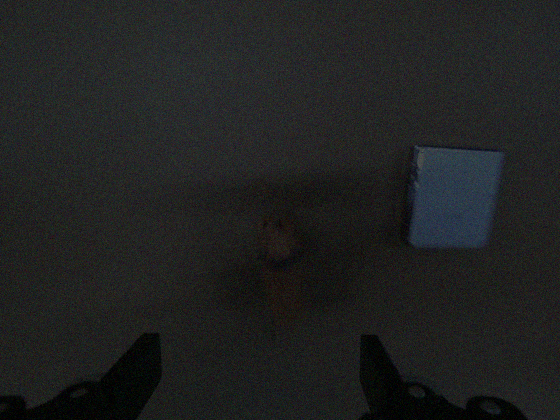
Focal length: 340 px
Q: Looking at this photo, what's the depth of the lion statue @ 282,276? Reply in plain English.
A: The estimated depth of the lion statue @ 282,276 from the camera is 23.9 cm.
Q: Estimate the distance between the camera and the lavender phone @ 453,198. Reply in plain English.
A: The lavender phone @ 453,198 appears at a camera distance of 27.2 cm.
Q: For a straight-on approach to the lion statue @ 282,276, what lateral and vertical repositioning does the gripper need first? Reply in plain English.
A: Centering the claw on the lion statue @ 282,276 means moving it 1.0 cm right and 1.1 cm up.
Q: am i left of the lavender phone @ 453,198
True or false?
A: True.
